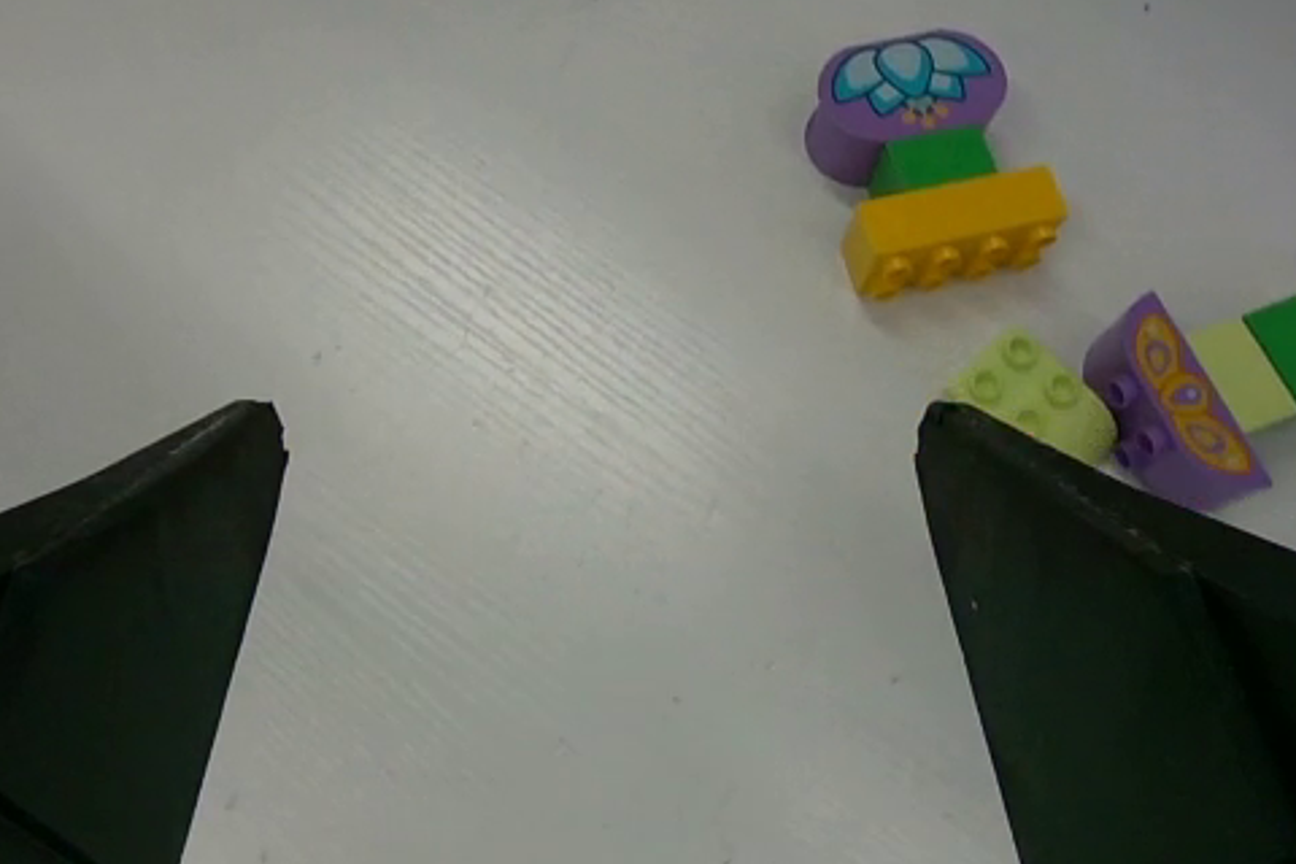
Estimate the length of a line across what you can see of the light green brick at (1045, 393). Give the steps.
True size ~ 4.6 cm
Edge pixels: (974, 361), (1116, 426)
Size in the image = sqrt((1116 - 974)**2 + (426 - 361)**2) = 156 px
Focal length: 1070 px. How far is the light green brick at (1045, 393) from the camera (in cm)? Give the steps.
Depth = focal length * true size / size in the image = 1070 * 4.6 / 156 = 31.6 cm
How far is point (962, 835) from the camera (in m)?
0.286
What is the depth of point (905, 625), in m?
0.309
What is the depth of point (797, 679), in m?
0.304
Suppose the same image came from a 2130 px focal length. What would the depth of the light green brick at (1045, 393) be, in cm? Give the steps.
Depth = focal length * true size / size in the image = 2130 * 4.6 / 156 = 62.8 cm
